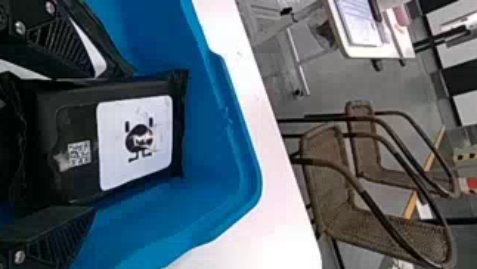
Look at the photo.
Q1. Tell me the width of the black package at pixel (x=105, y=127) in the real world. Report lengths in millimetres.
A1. roughly 65 mm

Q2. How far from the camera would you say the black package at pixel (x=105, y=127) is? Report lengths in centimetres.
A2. It's 19.1 cm away.

